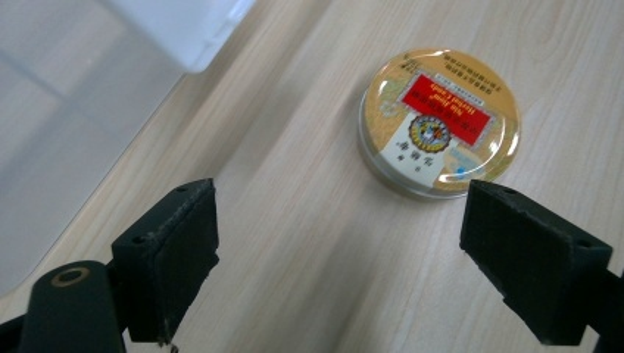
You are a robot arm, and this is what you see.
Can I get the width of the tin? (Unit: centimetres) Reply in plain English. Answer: Edge to edge, the tin spans 7 cm.
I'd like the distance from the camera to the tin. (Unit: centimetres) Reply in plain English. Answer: The camera sees the tin at a depth of 14 cm.
